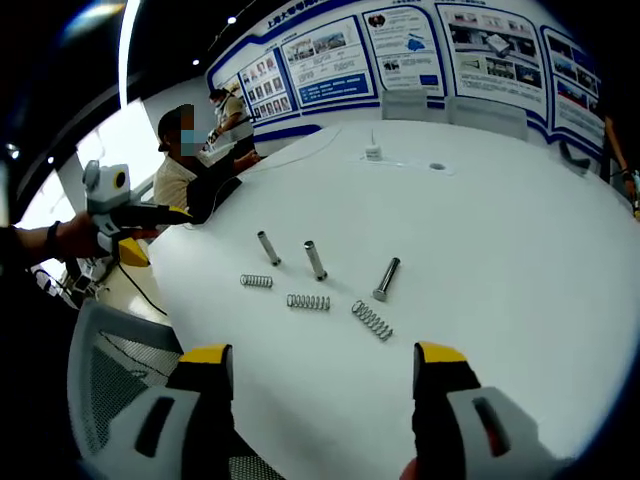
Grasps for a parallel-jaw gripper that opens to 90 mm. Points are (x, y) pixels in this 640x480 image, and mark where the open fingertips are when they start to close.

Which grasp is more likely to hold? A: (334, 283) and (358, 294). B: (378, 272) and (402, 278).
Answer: B

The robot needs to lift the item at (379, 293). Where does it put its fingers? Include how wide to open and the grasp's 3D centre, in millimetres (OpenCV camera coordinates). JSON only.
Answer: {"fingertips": [[376, 275], [400, 282]], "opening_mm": 32, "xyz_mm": [77, 37, 240]}

